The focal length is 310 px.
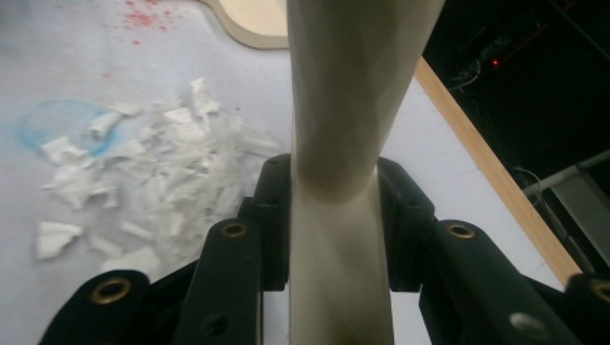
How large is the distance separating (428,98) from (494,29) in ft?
5.00

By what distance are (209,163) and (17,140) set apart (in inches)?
4.22

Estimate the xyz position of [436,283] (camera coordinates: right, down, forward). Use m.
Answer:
(0.030, 0.025, 0.071)

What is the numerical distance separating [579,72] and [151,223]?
1749mm

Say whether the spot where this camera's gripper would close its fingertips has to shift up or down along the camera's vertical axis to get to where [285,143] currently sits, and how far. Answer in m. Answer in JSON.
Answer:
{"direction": "up", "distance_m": 0.031}

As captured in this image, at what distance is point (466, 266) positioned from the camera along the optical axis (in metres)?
0.06

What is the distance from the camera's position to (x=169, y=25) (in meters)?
0.28

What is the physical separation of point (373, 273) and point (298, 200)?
0.03 m

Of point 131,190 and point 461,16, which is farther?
point 461,16

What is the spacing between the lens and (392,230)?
3.26 inches

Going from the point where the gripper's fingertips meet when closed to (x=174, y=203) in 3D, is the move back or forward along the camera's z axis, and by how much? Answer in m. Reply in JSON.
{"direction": "forward", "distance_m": 0.084}

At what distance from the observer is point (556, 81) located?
139.2cm

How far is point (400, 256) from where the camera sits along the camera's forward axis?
0.263 ft

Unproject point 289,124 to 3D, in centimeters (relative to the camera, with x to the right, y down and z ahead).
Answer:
(-1.3, -4.3, 27.9)

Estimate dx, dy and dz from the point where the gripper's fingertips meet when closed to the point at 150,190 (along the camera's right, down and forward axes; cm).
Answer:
(-10.5, 0.5, 8.1)

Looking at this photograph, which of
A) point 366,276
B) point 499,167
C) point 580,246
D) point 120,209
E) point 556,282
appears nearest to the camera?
point 366,276

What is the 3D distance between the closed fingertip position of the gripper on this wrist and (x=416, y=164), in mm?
239

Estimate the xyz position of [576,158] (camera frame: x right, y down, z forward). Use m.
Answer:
(1.125, -0.055, 1.284)

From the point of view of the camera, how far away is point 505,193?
15.76 inches

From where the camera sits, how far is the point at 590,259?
1.32 m

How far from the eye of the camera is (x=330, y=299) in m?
0.07

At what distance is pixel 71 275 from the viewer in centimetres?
15.7

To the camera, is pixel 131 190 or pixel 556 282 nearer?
pixel 131 190

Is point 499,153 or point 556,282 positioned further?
point 499,153

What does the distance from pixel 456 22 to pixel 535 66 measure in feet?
1.44

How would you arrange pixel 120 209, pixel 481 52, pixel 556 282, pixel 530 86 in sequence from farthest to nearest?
pixel 481 52 → pixel 530 86 → pixel 556 282 → pixel 120 209
